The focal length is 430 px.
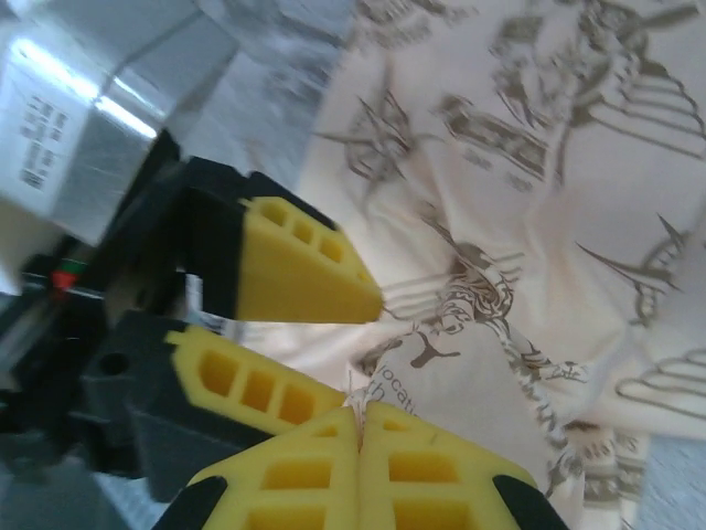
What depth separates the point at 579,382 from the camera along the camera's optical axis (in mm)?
210

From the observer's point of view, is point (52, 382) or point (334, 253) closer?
point (52, 382)

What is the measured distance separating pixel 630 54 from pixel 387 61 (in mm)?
162

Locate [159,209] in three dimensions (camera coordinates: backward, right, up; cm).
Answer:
(-12.8, -5.8, 1.7)

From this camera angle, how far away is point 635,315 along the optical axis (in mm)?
219

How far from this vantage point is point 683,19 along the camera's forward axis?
0.230 meters

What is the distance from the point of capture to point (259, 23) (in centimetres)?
39.9

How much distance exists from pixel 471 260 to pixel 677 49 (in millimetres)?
156

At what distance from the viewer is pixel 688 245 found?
222 mm

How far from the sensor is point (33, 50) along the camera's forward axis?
2.76 inches

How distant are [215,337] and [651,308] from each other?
216mm

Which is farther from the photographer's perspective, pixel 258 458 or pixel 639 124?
pixel 639 124

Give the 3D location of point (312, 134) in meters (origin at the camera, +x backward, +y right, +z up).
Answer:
(-0.352, -0.034, 0.107)

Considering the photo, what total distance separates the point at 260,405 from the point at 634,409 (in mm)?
214

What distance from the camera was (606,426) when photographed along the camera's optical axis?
23.3cm

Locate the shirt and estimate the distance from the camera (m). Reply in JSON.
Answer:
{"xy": [552, 166], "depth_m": 0.253}

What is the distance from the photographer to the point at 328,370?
0.979 feet

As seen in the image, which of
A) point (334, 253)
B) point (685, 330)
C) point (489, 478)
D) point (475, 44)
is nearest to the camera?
point (489, 478)
